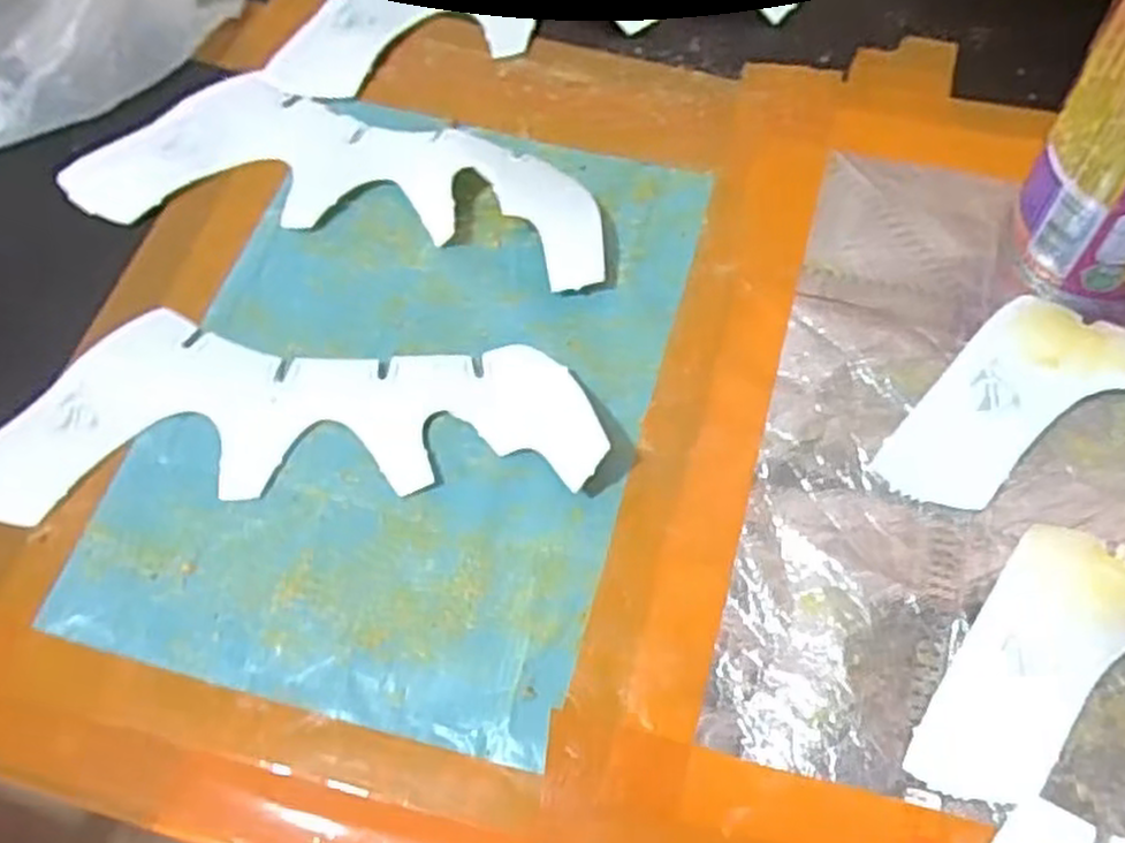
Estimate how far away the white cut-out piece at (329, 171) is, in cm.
34.4
